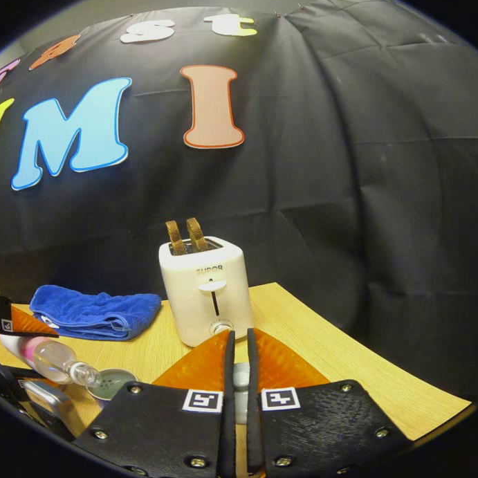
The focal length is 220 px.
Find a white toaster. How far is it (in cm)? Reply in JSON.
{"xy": [205, 274], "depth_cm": 28.2}
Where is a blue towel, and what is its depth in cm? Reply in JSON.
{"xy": [100, 316], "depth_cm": 33.5}
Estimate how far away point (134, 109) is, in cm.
41.6
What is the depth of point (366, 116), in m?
0.399
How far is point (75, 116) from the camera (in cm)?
35.5
